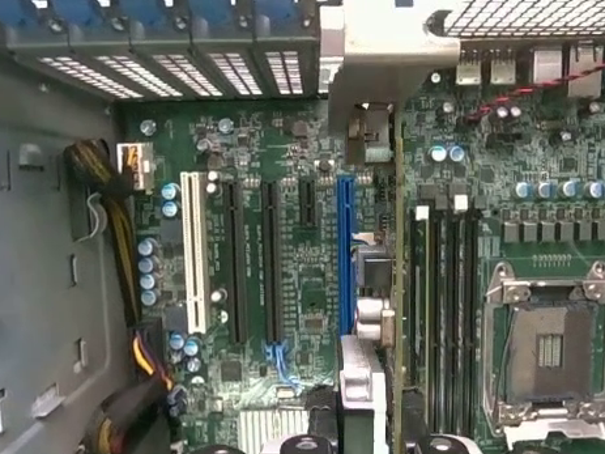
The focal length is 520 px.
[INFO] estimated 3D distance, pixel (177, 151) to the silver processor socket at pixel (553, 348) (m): 0.239
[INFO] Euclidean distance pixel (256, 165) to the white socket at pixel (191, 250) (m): 0.058
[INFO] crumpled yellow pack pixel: not in this picture
